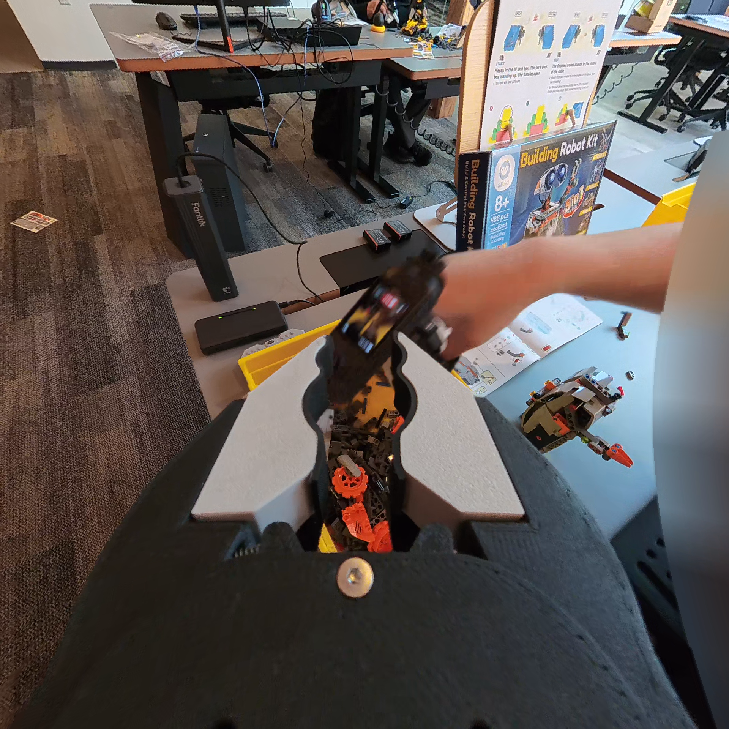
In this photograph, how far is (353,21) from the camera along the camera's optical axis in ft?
4.986

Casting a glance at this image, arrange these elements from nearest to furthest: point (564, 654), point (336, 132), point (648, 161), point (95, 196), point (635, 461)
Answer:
point (564, 654), point (635, 461), point (648, 161), point (95, 196), point (336, 132)

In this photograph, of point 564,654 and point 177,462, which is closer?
point 564,654

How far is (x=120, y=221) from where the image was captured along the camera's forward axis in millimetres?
1717

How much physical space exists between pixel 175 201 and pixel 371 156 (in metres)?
2.142

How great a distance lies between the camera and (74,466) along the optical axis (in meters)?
1.003

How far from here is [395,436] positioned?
0.268 ft

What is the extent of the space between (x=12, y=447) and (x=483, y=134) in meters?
1.595

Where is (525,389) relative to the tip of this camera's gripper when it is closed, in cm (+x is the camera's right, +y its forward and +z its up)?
(25.1, 32.3, -5.4)

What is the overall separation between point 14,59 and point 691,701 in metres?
5.377

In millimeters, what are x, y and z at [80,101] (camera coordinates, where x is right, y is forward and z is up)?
(-2342, 2523, 2173)

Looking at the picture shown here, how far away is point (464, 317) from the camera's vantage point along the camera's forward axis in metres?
0.250

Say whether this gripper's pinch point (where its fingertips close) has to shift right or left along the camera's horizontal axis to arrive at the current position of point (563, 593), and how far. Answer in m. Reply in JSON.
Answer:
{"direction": "right", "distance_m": 0.034}

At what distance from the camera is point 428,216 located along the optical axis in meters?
0.717

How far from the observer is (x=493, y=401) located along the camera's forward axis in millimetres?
460

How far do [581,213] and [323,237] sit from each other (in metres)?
0.506

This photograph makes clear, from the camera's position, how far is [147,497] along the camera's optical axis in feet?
0.220

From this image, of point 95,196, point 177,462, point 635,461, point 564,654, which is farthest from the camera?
point 95,196

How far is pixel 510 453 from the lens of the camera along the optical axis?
2.99 inches

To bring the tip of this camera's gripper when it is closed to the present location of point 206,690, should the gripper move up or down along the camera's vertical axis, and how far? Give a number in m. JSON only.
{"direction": "down", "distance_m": 0.056}

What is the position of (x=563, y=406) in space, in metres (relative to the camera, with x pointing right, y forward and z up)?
(0.233, 0.358, -0.049)

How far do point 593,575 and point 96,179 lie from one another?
2808mm

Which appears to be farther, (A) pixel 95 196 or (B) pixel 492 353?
(A) pixel 95 196

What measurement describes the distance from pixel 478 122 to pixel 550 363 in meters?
0.397

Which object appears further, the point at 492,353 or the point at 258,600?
the point at 492,353

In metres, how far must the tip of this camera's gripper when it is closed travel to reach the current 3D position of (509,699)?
0.129

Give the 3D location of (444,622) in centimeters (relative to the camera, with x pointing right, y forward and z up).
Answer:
(1.2, 4.5, -3.8)
